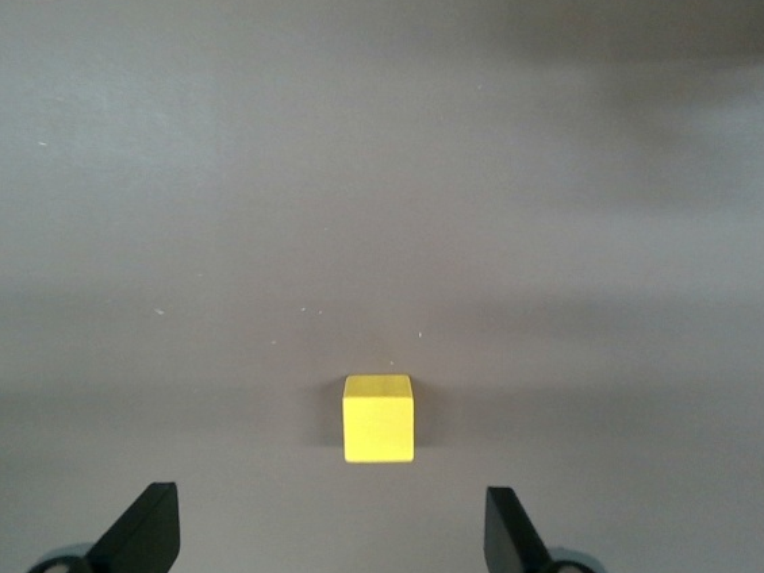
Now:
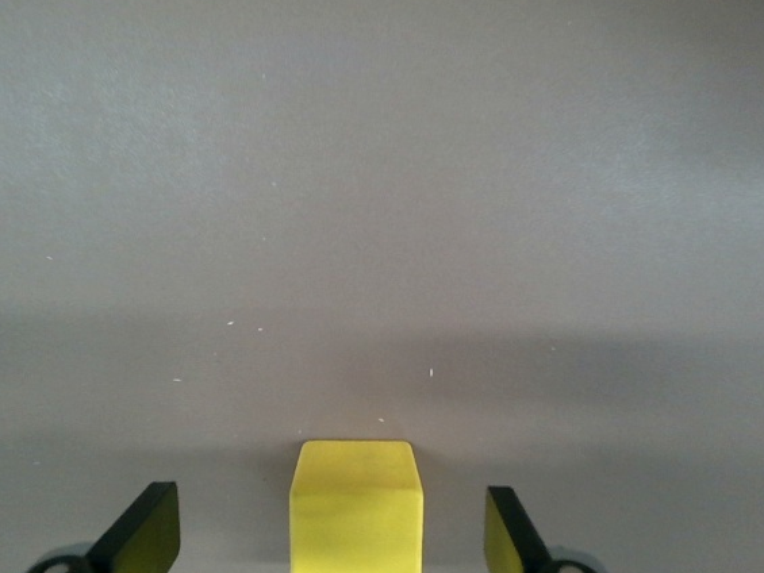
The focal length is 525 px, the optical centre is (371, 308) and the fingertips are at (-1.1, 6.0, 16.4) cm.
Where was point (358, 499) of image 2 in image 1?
[378, 404]
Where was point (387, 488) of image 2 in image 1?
[394, 397]
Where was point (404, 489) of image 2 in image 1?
[404, 398]
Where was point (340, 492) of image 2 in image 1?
[368, 399]
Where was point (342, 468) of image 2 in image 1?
[369, 389]
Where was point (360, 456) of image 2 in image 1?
[379, 382]
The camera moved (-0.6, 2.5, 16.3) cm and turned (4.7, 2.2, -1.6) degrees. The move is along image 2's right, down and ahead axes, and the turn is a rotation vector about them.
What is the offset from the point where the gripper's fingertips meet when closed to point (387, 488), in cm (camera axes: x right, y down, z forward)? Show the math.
Same point in image 1: (394, 397)
Lens distortion: small
With the camera's turn undone = (394, 397) rotated by (-4.7, -2.2, 1.6) degrees = (371, 442)
Disparity in y = 442 - 488 = -46 px
Pixels from centre = 442 - 308 = 134 px
Depth = (focal length * move down - pixels from centre * move ahead) / disparity = (525 * 2.5 - 134 * 16.3) / (-46) = (1312.5 - 2184.2) / (-46) = -871.7 / (-46) = 18.9 cm
Right of the camera = (x - centre x) * depth / focal length = (387 - 371) * 18.9 / 525 = 0.6 cm
Down from the camera = (y - centre y) * depth / focal length = (488 - 308) * 18.9 / 525 = 6.5 cm
Offset = (right, down, depth) - fingertips = (0.6, 6.5, 18.9) - (-1.1, 6.0, 16.4) = (1.7, 0.5, 2.5) cm
Between the fingers? no
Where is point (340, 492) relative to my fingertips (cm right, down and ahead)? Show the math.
Same point in image 1: (368, 399)
Lens distortion: small
With the camera's turn undone = (368, 399) rotated by (-4.7, -2.2, 1.6) degrees = (344, 444)
Disparity in y = 444 - 492 = -48 px
Pixels from centre = 444 - 308 = 136 px
Depth = (focal length * move down - pixels from centre * move ahead) / disparity = (525 * 2.5 - 136 * 16.3) / (-48) = (1312.5 - 2216.8) / (-48) = -904.3 / (-48) = 18.8 cm
Right of the camera = (x - centre x) * depth / focal length = (340 - 371) * 18.8 / 525 = -1.1 cm
Down from the camera = (y - centre y) * depth / focal length = (492 - 308) * 18.8 / 525 = 6.6 cm
Offset = (right, down, depth) - fingertips = (-1.1, 6.6, 18.8) - (-1.1, 6.0, 16.4) = (0.0, 0.6, 2.4) cm
Between the fingers? no
